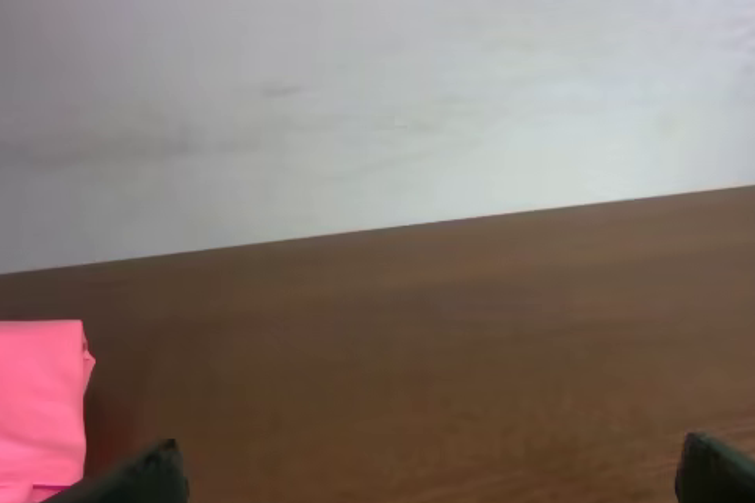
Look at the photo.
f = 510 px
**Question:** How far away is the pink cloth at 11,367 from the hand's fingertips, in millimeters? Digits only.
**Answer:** 353

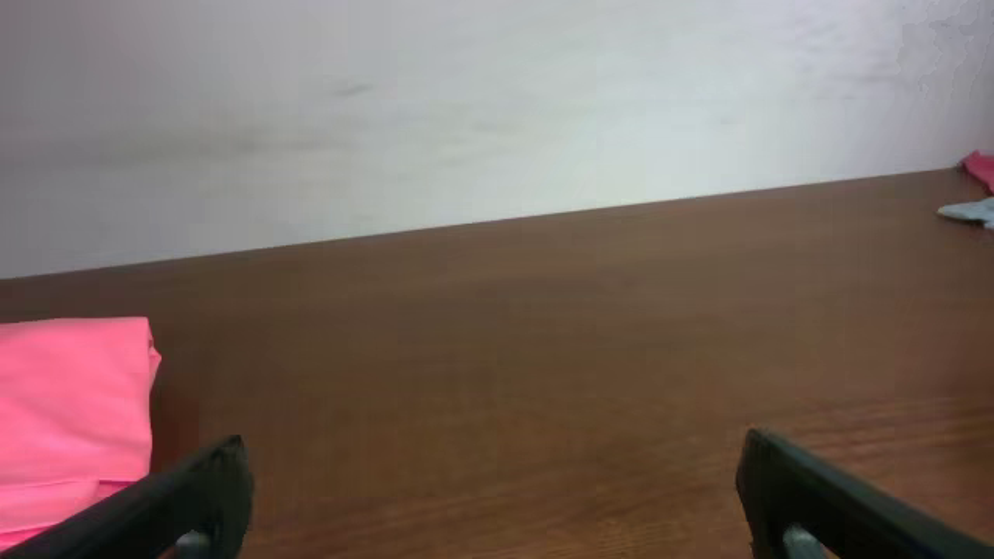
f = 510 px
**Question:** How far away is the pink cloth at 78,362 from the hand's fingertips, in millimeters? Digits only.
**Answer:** 353

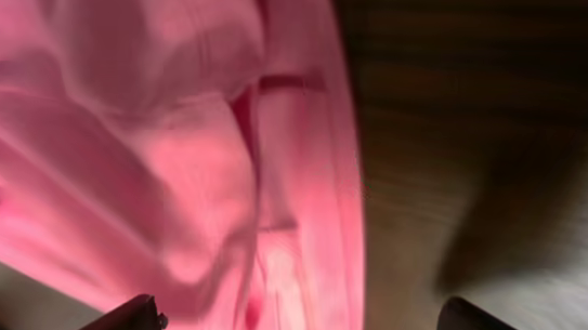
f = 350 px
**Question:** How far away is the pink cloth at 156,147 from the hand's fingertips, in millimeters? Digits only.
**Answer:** 58

